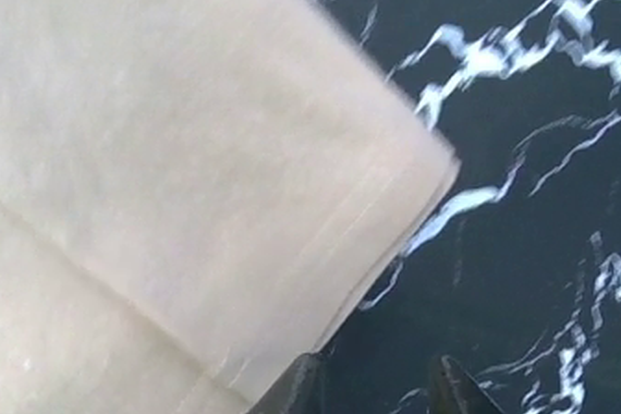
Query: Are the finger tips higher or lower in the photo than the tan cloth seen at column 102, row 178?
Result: lower
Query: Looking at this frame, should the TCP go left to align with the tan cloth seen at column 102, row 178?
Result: yes
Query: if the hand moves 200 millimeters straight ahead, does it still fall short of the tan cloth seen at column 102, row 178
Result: no
